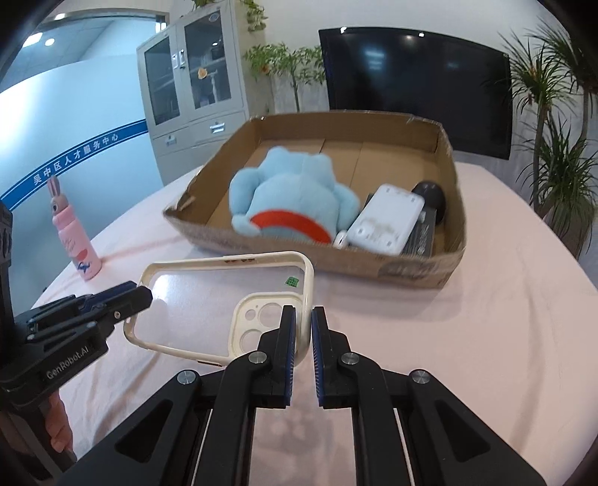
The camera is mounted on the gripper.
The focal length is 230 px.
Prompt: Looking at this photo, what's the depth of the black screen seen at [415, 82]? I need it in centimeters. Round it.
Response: The black screen seen at [415, 82] has a depth from the camera of 84cm.

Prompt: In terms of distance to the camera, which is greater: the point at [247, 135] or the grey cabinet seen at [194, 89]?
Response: Of the point at [247, 135] and the grey cabinet seen at [194, 89], the more distant from the viewpoint is the grey cabinet seen at [194, 89].

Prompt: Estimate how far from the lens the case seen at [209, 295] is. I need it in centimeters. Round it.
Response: Looking through the camera, the case seen at [209, 295] is about 32cm away.

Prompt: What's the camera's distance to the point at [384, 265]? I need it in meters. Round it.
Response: The estimated depth of the point at [384, 265] from the camera is 0.25m.

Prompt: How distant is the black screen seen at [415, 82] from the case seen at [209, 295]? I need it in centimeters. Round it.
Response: Straight-line distance, the case seen at [209, 295] to the black screen seen at [415, 82]: 131cm.

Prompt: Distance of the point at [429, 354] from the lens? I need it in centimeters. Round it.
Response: The point at [429, 354] is at a depth of 20cm.

